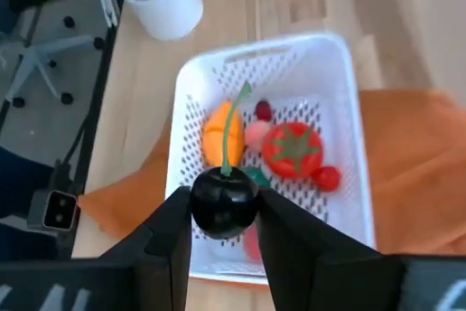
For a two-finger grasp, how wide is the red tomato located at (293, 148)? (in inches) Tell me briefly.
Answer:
The real-world width of the red tomato located at (293, 148) is close to 2.0 inches.
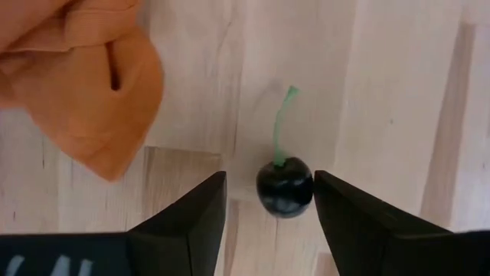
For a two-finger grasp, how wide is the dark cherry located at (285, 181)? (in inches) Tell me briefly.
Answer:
The real-world width of the dark cherry located at (285, 181) is close to 0.9 inches.
